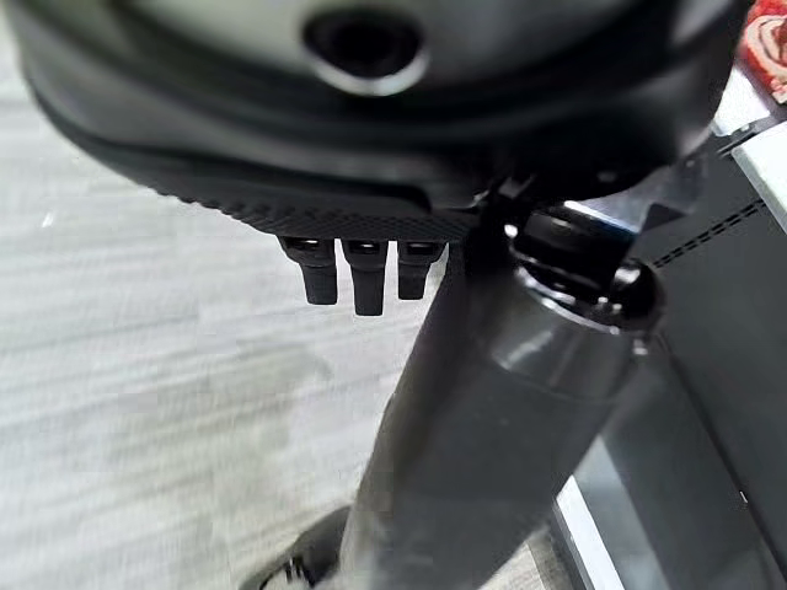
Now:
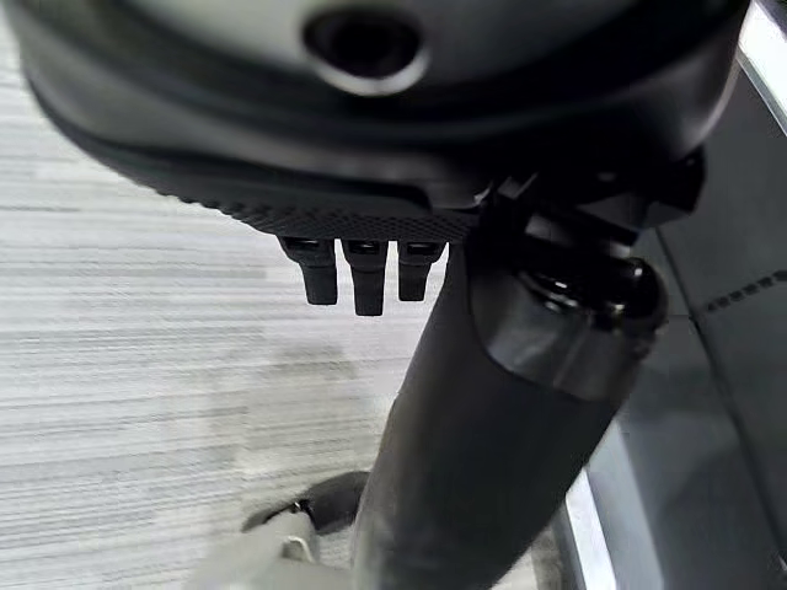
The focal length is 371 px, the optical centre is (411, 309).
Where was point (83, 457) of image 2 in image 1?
[62, 572]
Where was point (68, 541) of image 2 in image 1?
out of view
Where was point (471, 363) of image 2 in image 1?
on the gripper
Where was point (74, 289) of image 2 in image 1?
[3, 392]
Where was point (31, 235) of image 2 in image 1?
out of view
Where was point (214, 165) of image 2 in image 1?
on the gripper
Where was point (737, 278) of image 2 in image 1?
[675, 244]
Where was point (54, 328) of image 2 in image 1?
out of view
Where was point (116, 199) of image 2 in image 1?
[26, 279]
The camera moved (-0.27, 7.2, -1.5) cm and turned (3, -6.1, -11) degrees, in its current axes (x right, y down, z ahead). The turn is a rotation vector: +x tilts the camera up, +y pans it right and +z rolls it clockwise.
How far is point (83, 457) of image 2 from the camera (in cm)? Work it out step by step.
Match in image 1: (62, 572)
Lens distortion: too large to triangulate
Depth ~ 52.2 cm
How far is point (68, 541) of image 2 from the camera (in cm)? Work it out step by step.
Match in image 1: out of view, so can't triangulate
Depth ~ 48.5 cm
